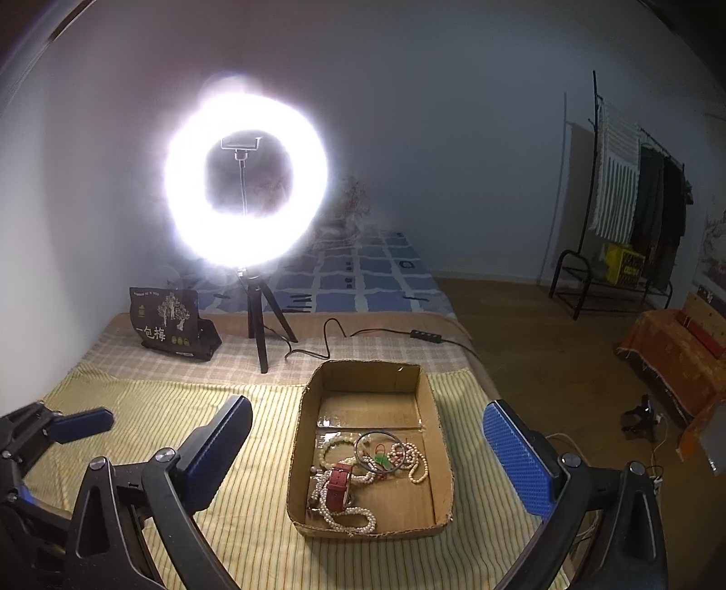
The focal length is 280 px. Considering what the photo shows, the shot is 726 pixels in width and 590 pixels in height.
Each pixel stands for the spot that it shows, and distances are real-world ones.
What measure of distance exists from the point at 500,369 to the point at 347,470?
97.1 cm

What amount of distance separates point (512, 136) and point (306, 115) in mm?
1314

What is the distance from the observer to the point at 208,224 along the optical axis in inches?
16.02

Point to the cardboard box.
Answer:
(297, 459)

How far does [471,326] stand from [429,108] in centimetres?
131.8

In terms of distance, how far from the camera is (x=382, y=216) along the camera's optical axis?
1665mm

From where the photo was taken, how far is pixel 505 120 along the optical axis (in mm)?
1321

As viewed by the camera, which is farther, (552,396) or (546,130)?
(546,130)

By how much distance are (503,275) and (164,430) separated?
210.9 centimetres

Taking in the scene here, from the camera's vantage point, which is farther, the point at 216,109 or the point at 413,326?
the point at 413,326

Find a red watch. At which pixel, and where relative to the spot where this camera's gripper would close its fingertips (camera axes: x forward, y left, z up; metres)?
[340, 484], offset (0.126, 0.028, -0.142)

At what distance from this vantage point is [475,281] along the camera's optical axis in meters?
1.86

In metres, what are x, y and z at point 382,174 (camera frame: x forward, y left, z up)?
(1.532, -0.106, 0.855)

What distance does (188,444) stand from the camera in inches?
2.81

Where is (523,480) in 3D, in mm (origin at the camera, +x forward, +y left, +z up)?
(70, -53, -55)

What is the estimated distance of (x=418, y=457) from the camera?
0.35 meters

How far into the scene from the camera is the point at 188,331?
1.578ft

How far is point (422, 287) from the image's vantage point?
2.984 feet

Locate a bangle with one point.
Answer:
(376, 446)

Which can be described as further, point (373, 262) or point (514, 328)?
point (514, 328)
